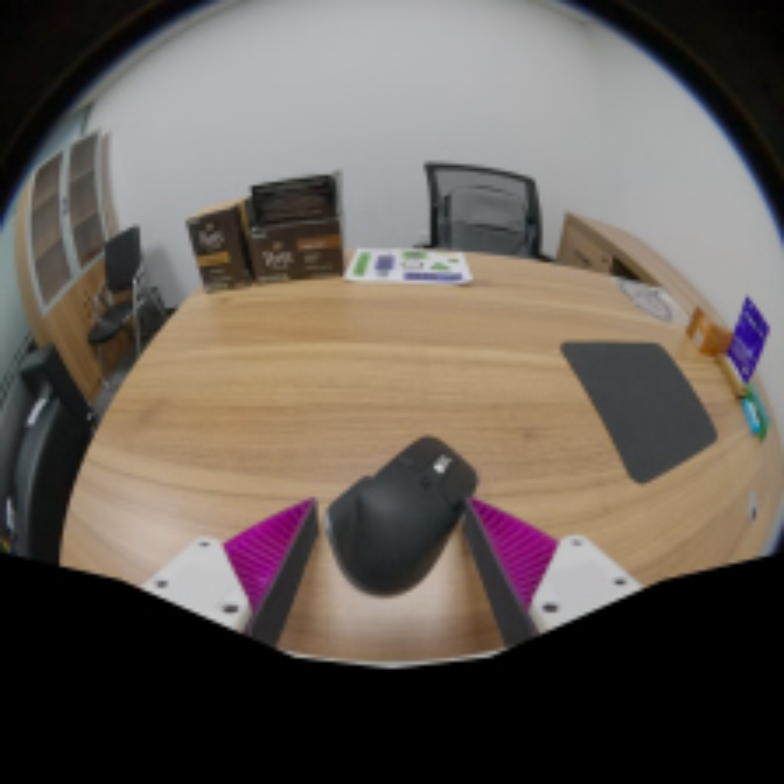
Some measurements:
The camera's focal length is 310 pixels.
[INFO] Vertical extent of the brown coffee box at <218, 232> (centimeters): 14
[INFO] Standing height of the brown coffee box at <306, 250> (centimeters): 9
